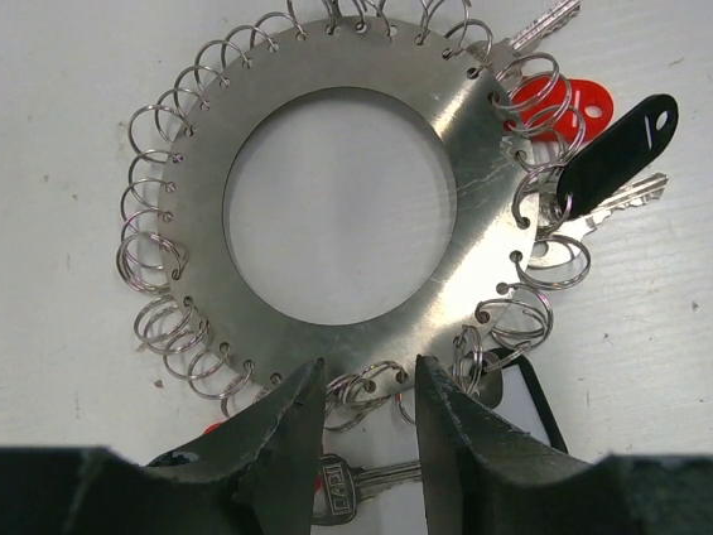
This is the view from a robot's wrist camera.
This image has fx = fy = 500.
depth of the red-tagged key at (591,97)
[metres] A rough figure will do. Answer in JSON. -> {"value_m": 0.17}
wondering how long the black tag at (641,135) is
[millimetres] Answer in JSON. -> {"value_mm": 49}
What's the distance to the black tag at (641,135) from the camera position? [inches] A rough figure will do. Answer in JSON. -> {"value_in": 6}
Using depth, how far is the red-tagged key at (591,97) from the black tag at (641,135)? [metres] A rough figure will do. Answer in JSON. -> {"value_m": 0.02}
